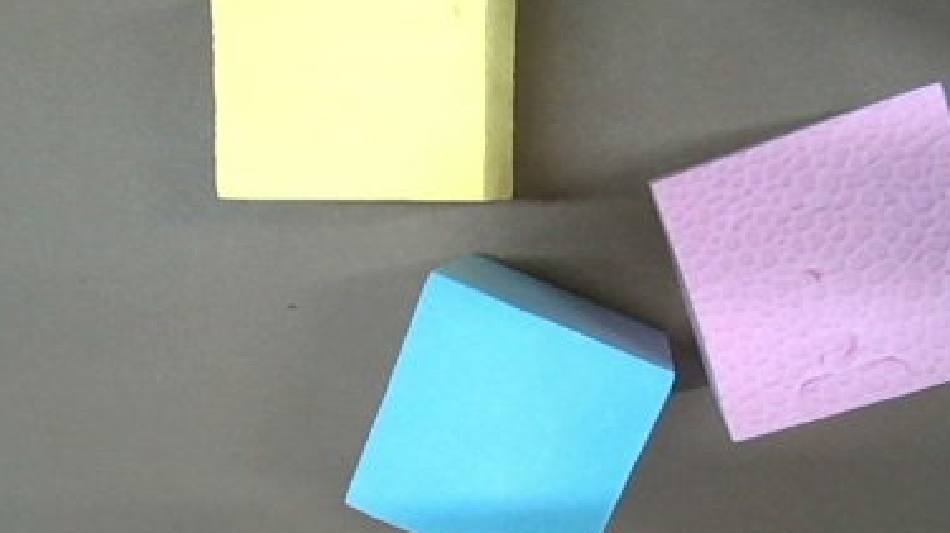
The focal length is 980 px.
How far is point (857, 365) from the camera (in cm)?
20.2
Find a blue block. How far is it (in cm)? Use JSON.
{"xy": [526, 392], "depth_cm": 21.7}
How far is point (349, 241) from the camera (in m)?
0.28
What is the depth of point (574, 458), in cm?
21.8
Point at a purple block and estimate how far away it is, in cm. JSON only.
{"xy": [835, 266], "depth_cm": 20.0}
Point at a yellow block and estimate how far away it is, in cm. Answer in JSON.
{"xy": [365, 34], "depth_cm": 21.1}
